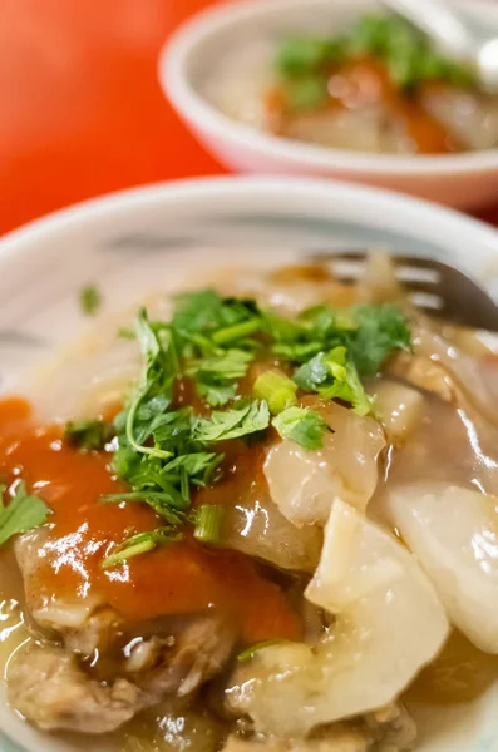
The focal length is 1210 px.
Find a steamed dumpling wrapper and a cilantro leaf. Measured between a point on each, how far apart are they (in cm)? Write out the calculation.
Steamed dumpling wrapper: pixel (353, 639), depth ~ 22.4 cm
Cilantro leaf: pixel (139, 545), depth ~ 22.8 cm
Gap in the image plane ~ 4.3 cm
Depth gap = 22.8 - 22.4 = 0.4 cm
Total distance = sqrt(gap in the image plane**2 + depth gap**2) = sqrt(4.3**2 + 0.4**2) = 4.3 cm
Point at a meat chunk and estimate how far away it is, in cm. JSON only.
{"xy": [126, 684], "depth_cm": 22.5}
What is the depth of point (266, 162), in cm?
34.1
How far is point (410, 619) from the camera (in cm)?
22.2
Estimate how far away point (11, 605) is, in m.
0.243
